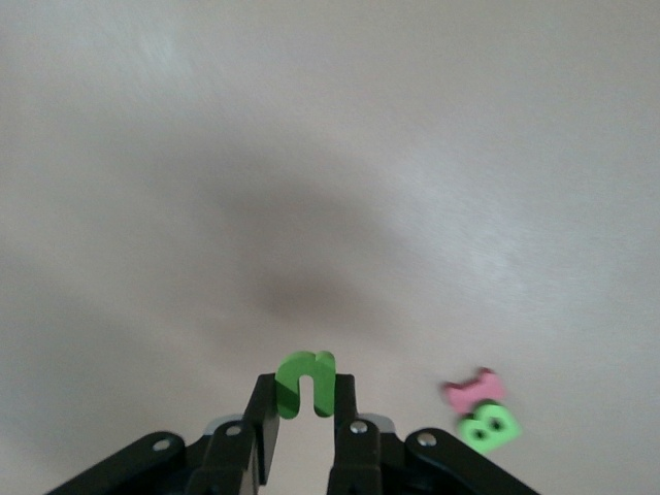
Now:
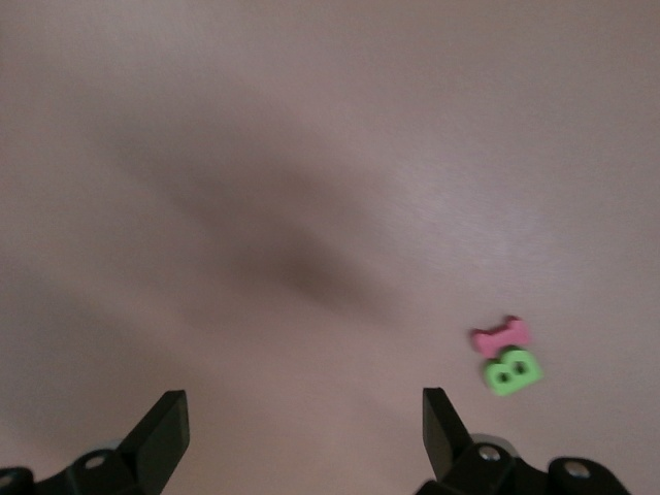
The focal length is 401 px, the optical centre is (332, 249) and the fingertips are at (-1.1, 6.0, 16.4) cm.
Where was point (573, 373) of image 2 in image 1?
[555, 429]
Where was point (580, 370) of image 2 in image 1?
[561, 425]
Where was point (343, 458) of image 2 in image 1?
out of view
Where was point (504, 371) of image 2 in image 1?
[479, 428]
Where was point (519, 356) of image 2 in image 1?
[494, 411]
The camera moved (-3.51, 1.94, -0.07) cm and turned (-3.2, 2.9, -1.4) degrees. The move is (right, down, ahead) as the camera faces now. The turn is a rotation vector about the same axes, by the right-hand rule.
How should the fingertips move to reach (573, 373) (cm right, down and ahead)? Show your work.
In image 1: (555, 429)
Lens distortion: small
With the camera's turn undone = (555, 429) rotated by (3.2, -2.9, 1.4) degrees = (520, 403)
Disparity in x = 520 - 573 = -53 px
Pixels from centre = 520 - 332 = 188 px
Depth = (focal length * move right - pixels from centre * move ahead) / disparity = (401 * (-3.51) - 188 * (-0.07)) / (-53) = (-1407.51 - (-13.16)) / (-53) = -1394.35 / (-53) = 26.3 cm
Right of the camera: about 16.0 cm
Down from the camera: about 8.3 cm
Offset = (right, down, depth) - fingertips = (16.0, 8.3, 26.3) - (-1.1, 6.0, 16.4) = (17.1, 2.3, 9.9) cm
Between the fingers? no
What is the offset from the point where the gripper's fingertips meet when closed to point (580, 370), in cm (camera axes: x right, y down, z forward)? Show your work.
In image 1: (561, 425)
Lens distortion: small
With the camera's turn undone = (561, 425) rotated by (3.2, -2.9, 1.4) degrees = (526, 400)
Disparity in x = 526 - 580 = -54 px
Pixels from centre = 526 - 332 = 194 px
Depth = (focal length * move right - pixels from centre * move ahead) / disparity = (401 * (-3.51) - 194 * (-0.07)) / (-54) = (-1407.51 - (-13.58)) / (-54) = -1393.93 / (-54) = 25.8 cm
Right of the camera: about 16.2 cm
Down from the camera: about 8.0 cm
Offset = (right, down, depth) - fingertips = (16.2, 8.0, 25.8) - (-1.1, 6.0, 16.4) = (17.3, 2.0, 9.4) cm
Between the fingers? no
